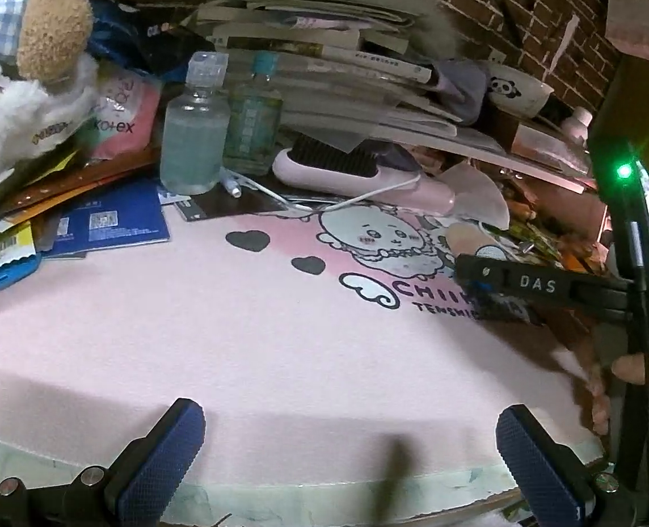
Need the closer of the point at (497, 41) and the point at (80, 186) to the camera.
The point at (80, 186) sits closer.
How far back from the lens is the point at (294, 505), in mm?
The camera is 98 millimeters from the point at (294, 505).
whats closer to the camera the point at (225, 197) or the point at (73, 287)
the point at (73, 287)
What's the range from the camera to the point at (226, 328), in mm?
156 millimeters, roughly.
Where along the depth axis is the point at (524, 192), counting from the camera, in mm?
Estimated at 446 millimeters.
